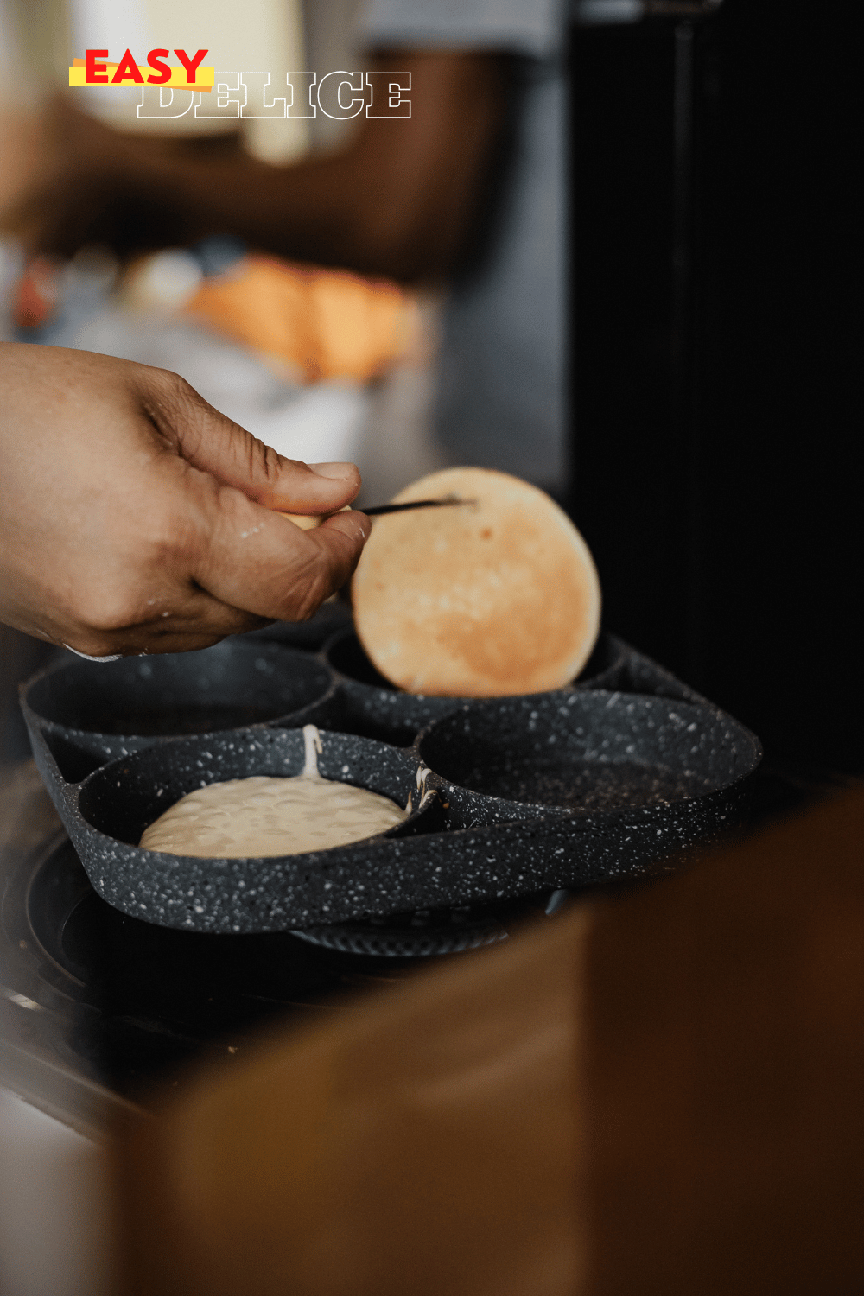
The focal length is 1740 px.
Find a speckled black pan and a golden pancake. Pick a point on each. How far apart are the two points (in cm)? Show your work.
Speckled black pan: at (438, 847), depth ≈ 44.3 cm
Golden pancake: at (475, 590), depth ≈ 56.3 cm
Difference in the image plane ≈ 7.1 cm
Depth difference = 56.3 - 44.3 = 12.0 cm
Distance = √(difference in the image plane² + depth difference²) = √(7.1² + 12.0²) = 13.9 cm
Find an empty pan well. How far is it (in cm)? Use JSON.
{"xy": [588, 751], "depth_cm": 54.0}
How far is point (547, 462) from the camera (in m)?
0.66
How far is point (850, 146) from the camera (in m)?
0.61
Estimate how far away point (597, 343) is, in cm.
63.5
